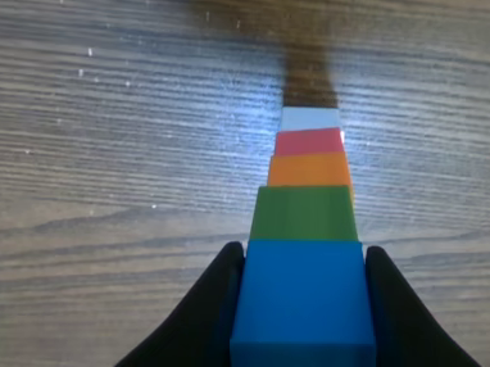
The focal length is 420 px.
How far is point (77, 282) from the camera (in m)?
0.24
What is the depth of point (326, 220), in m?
0.10
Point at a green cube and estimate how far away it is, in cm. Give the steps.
Pixel: (303, 213)
Endpoints: (254, 213), (353, 213)
Apparent size = 353 - 254 = 99 px
True size ~ 2.5 cm
Distance from the camera = focal length * true size / apparent size = 420 * 2.5 / 99 = 10.6 cm
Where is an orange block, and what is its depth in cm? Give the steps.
Pixel: (317, 168)
Endpoints: (270, 168), (348, 170)
Apparent size = sqrt((348 - 270)**2 + (170 - 168)**2) = 78 px
True size ~ 2.5 cm
Distance from the camera = focal length * true size / apparent size = 420 * 2.5 / 78 = 13.5 cm
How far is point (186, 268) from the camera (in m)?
0.23
